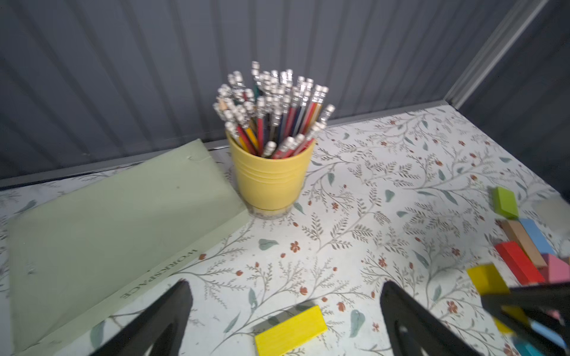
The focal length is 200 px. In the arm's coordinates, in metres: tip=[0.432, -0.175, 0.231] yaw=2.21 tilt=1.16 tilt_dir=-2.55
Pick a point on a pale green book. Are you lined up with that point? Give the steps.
Pale green book: pixel (104, 241)
Where the gripper would land if lowered straight down: (268, 328)
Offset right in the image ~ -0.225 m
Offset up in the image ~ 0.085 m
Image right, in the arm's axes = (cos(yaw), sin(yaw)) = (cos(2.21), sin(2.21)) = (-0.597, 0.803)
Image up, in the arm's axes = (-sin(yaw), cos(yaw)) = (-0.803, -0.597)
Move = offset right * image right + offset up * image up = -0.225 * (-0.597, 0.803) + 0.085 * (-0.803, -0.597) = (0.066, -0.231) m
Target = tip + move = (0.432, -0.175) + (0.066, -0.231) = (0.498, -0.406) m
Length of the move = sqrt(0.066**2 + (-0.231)**2) = 0.240 m
Lined up (within 0.02 m)? 0.240 >= 0.02, so no
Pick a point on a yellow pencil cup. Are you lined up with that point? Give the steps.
Yellow pencil cup: pixel (270, 179)
Where the gripper would land if lowered straight down: (268, 328)
Offset right in the image ~ -0.009 m
Offset up in the image ~ 0.134 m
Image right, in the arm's axes = (cos(yaw), sin(yaw)) = (cos(2.21), sin(2.21)) = (-0.597, 0.803)
Image up, in the arm's axes = (-sin(yaw), cos(yaw)) = (-0.803, -0.597)
Move = offset right * image right + offset up * image up = -0.009 * (-0.597, 0.803) + 0.134 * (-0.803, -0.597) = (-0.102, -0.087) m
Target = tip + move = (0.432, -0.175) + (-0.102, -0.087) = (0.330, -0.262) m
Length of the move = sqrt((-0.102)**2 + (-0.087)**2) = 0.134 m
Lined up (within 0.02 m)? 0.134 >= 0.02, so no
